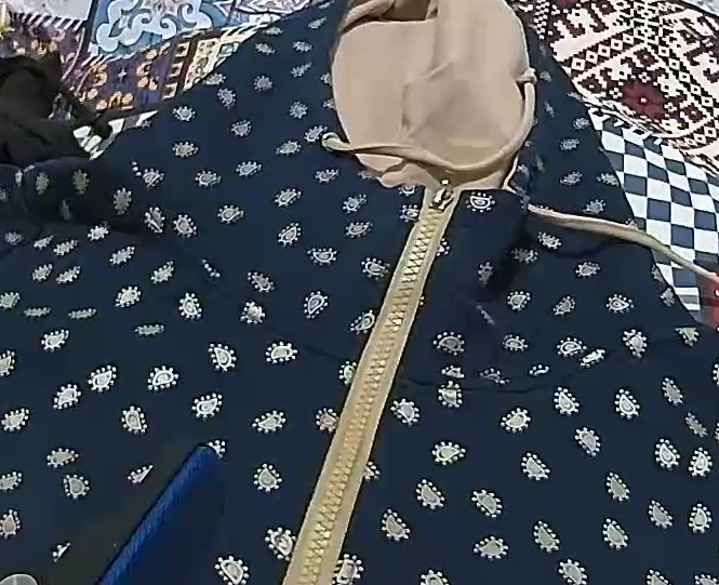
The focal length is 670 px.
pixel (265, 21) depth:
0.537 meters
pixel (438, 329) z distance from camera:
0.268 meters
pixel (473, 412) z-depth:
0.254 meters
pixel (401, 242) or pixel (689, 163) farther away:
pixel (689, 163)
